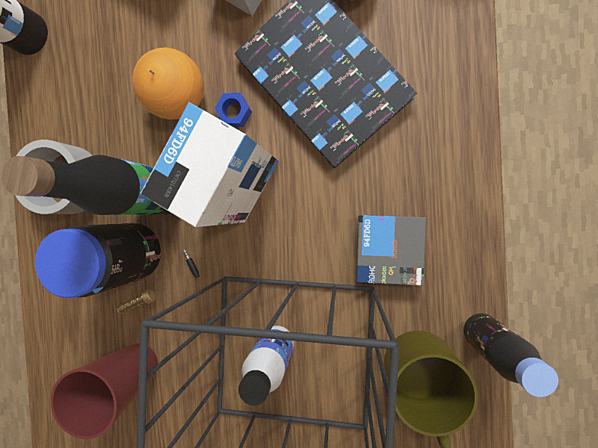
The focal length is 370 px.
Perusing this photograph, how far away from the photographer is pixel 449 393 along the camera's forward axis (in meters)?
0.454

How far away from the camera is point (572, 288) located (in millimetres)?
1135

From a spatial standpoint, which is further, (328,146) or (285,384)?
(285,384)

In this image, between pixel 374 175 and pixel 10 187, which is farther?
pixel 374 175

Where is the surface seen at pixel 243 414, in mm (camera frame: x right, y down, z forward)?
(-74, 254, 500)

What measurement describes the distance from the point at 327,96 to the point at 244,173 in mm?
161

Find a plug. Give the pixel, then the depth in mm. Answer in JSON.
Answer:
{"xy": [191, 265], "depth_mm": 501}

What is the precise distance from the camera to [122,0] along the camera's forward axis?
1.671 ft

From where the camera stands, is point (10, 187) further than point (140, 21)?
No

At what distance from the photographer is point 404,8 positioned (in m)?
0.467

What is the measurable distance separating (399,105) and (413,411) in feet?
1.190

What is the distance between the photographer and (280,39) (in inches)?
18.26

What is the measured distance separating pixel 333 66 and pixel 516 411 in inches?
48.31

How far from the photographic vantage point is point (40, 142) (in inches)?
18.80

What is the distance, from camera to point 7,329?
4.469 ft

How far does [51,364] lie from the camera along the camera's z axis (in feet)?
1.765

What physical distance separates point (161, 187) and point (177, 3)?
1.032 ft

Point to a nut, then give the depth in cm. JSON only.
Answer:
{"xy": [225, 104], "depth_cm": 48.5}

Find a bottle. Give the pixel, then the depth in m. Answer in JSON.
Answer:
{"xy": [84, 184], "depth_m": 0.329}

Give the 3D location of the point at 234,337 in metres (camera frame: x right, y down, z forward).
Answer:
(-0.087, 0.154, 0.505)
